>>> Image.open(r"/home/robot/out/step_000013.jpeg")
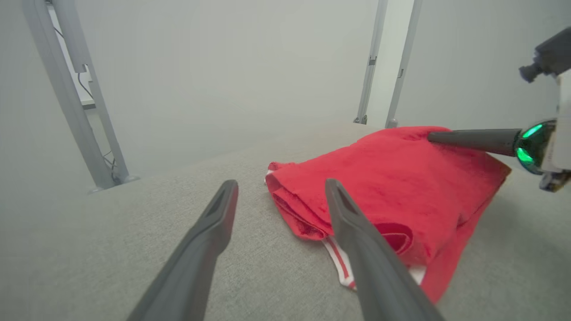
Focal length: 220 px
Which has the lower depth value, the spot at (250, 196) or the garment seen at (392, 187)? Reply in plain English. The garment seen at (392, 187).
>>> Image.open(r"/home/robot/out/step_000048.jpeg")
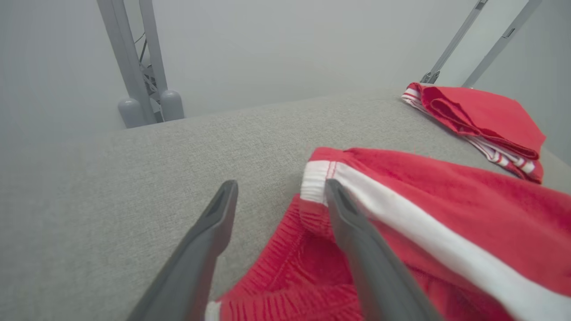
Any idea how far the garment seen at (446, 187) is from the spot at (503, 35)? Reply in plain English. Somewhere around 1037mm.
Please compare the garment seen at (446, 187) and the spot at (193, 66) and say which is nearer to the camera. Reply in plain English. The garment seen at (446, 187) is closer.
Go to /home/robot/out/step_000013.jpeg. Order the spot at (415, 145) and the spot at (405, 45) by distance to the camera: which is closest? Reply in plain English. It looks like the spot at (415, 145) is nearer.
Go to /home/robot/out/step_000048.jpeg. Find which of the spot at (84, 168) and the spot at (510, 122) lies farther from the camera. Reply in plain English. I'd go with the spot at (510, 122).
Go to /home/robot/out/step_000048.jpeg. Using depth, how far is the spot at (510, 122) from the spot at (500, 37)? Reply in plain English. Somewhere around 730mm.
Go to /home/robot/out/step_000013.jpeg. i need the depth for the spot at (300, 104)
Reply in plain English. Looks like 846mm.
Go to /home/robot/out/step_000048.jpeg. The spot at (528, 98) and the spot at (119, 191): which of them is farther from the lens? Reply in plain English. I'd go with the spot at (528, 98).
